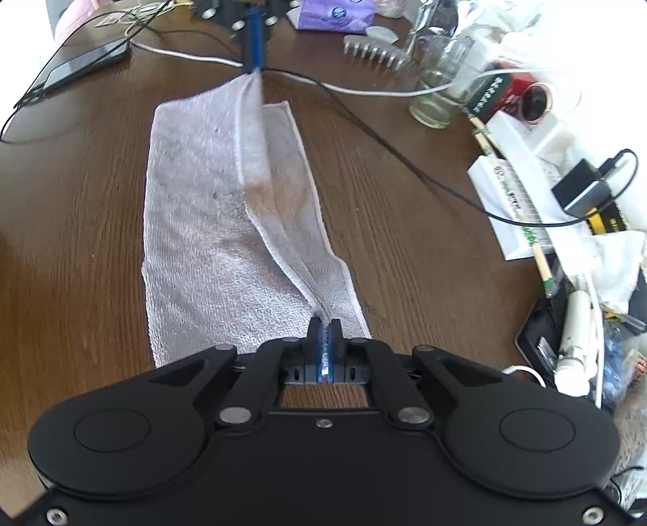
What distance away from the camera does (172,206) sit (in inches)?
9.36

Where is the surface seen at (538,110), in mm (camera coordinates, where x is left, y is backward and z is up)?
(-306, -315, 206)

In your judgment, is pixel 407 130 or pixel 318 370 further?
pixel 407 130

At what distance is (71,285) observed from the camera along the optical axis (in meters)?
0.190

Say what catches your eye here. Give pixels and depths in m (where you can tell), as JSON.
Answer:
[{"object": "phone", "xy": [81, 65]}, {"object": "purple packet", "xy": [335, 14], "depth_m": 0.389}, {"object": "hair clip", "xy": [375, 50], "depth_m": 0.391}]

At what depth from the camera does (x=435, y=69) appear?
1.000ft

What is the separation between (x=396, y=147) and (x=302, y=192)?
0.136 meters

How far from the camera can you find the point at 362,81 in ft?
1.237

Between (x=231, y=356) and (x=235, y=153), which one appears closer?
(x=231, y=356)

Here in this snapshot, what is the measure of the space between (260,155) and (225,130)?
0.180ft

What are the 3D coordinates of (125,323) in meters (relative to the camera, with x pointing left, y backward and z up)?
(0.155, -0.193, -0.054)

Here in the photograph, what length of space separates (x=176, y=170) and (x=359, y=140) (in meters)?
0.197

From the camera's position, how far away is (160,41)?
1.154 feet

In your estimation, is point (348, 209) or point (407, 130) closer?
point (348, 209)

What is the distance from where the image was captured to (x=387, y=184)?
0.988ft

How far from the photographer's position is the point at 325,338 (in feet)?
0.364

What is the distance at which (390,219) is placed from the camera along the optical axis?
0.928ft

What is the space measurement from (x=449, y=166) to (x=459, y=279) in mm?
149
